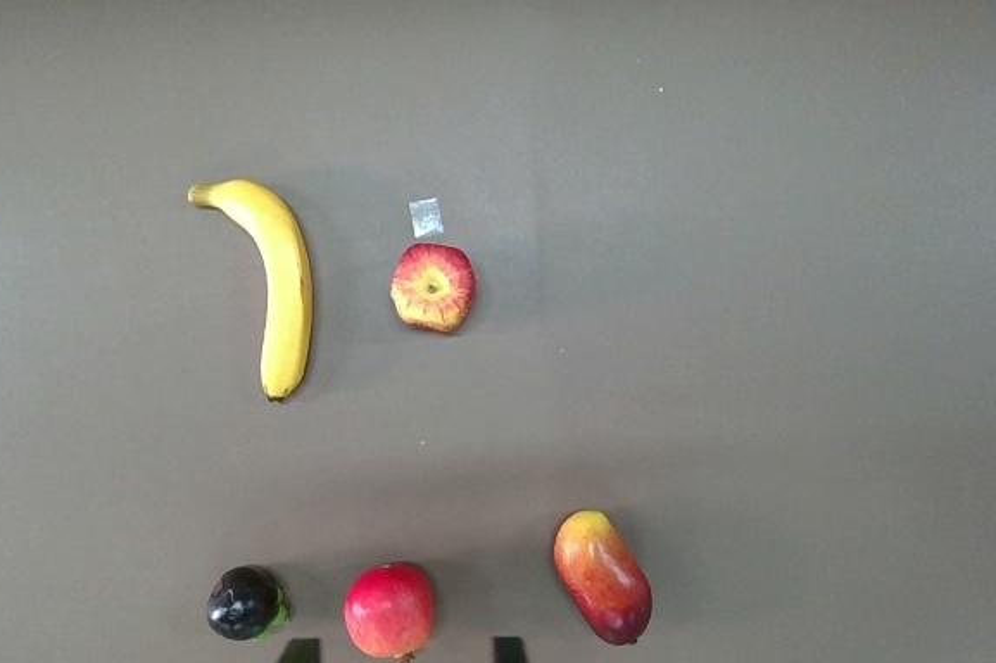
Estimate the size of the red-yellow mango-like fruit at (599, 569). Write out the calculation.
Real span ≈ 11.4 cm
Opposite edges: (569, 518), (638, 637)
Apparent span = √((638 − 569)² + (637 − 518)²) = 138 px
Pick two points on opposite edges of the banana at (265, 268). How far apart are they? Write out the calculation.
Real span ≈ 16.7 cm
Opposite edges: (230, 180), (305, 370)
Apparent span = √((305 − 230)² + (370 − 180)²) = 204 px
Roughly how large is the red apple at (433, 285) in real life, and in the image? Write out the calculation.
Real span ≈ 6.5 cm
Opposite edges: (393, 276), (474, 296)
Apparent span = √((474 − 393)² + (296 − 276)²) = 83 px
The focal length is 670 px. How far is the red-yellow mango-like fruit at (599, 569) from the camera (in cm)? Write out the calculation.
Depth = focal length × real span ÷ apparent span = 670 × 11.4 ÷ 138 = 55.3 cm
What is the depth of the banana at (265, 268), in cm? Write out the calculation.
Depth = focal length × real span ÷ apparent span = 670 × 16.7 ÷ 204 = 54.8 cm
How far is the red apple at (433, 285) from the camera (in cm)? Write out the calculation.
Depth = focal length × real span ÷ apparent span = 670 × 6.5 ÷ 83 = 52.5 cm
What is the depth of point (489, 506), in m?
0.597
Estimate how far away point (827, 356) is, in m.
0.562
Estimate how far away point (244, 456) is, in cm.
60.2
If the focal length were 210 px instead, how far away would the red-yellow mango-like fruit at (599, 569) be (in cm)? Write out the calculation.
Depth = focal length × real span ÷ apparent span = 210 × 11.4 ÷ 138 = 17.3 cm
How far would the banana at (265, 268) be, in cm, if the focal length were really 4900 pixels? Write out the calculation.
Depth = focal length × real span ÷ apparent span = 4900 × 16.7 ÷ 204 = 401.1 cm
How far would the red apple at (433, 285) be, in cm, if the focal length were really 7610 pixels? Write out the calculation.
Depth = focal length × real span ÷ apparent span = 7610 × 6.5 ÷ 83 = 596.0 cm
